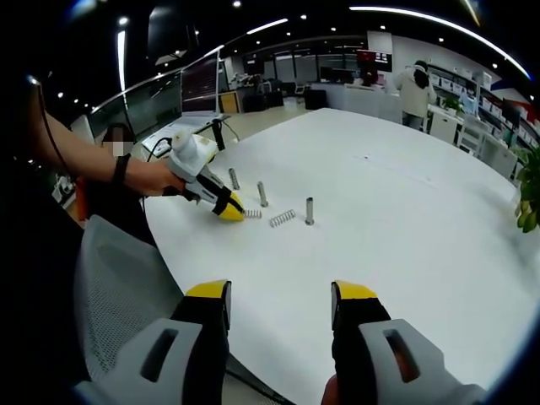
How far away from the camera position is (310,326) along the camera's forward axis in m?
0.195

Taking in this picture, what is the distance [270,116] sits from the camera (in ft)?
12.930

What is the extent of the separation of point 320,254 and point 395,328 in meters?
0.239

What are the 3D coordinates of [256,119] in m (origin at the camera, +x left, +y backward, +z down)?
(0.483, -3.849, -2.059)

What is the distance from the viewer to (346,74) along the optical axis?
374.3cm

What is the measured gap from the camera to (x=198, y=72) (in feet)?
1.579

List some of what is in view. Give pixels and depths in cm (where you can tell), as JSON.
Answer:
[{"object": "loose spring", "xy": [283, 218], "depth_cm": 34.9}, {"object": "mesh chair", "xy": [126, 287]}]

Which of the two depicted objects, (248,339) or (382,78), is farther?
(382,78)

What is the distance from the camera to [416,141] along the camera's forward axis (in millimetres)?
603

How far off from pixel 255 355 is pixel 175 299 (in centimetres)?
17.8

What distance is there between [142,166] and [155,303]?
0.776 ft

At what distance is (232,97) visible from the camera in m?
4.301

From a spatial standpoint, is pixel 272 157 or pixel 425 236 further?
pixel 272 157

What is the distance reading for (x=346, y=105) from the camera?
106.3cm

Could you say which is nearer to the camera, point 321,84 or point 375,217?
point 375,217

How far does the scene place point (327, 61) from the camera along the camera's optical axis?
3.696 meters

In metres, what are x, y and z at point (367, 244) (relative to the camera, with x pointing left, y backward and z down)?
(-0.157, -0.279, 0.066)

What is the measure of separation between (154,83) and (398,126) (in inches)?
245.44
